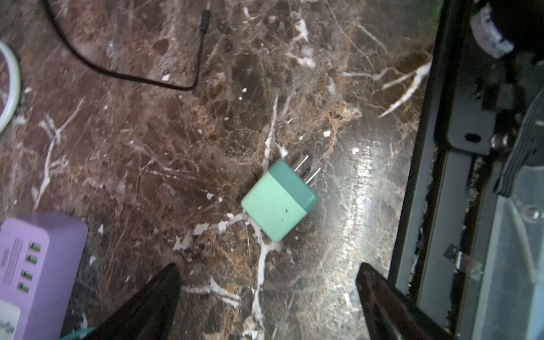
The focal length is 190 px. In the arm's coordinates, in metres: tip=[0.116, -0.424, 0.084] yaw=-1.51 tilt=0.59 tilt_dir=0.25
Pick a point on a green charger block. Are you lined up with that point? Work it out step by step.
Green charger block: at (280, 200)
Spot straight below the gripper: (274, 246)
Error right in the picture: about 0.005 m
Error up in the picture: about 0.031 m
Picture right, in the arm's axes = (cos(yaw), sin(yaw)) = (cos(-1.51), sin(-1.51)) = (0.061, -0.998)
Picture up, in the arm's axes = (-sin(yaw), cos(yaw)) = (0.998, 0.061)
Move = error right * picture right + error up * picture up = 0.005 * (0.061, -0.998) + 0.031 * (0.998, 0.061) = (0.031, -0.003) m
Goal = tip + move = (0.116, -0.424) + (0.031, -0.003) = (0.147, -0.427) m
Length of the move = sqrt(0.031^2 + (-0.003)^2) = 0.031 m
Lined up (within 0.02 m)? 0.031 >= 0.02, so no
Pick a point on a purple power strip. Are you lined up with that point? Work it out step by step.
Purple power strip: at (42, 240)
Spot straight below the gripper: (274, 246)
Error right in the picture: about -0.185 m
Error up in the picture: about 0.000 m
Picture right, in the arm's axes = (cos(yaw), sin(yaw)) = (cos(-1.51), sin(-1.51)) = (0.061, -0.998)
Picture up, in the arm's axes = (-sin(yaw), cos(yaw)) = (0.998, 0.061)
Move = error right * picture right + error up * picture up = -0.185 * (0.061, -0.998) + 0.000 * (0.998, 0.061) = (-0.011, 0.185) m
Goal = tip + move = (0.116, -0.424) + (-0.011, 0.185) = (0.105, -0.239) m
Length of the move = sqrt((-0.011)^2 + 0.185^2) = 0.185 m
Lined up (within 0.02 m)? 0.185 >= 0.02, so no
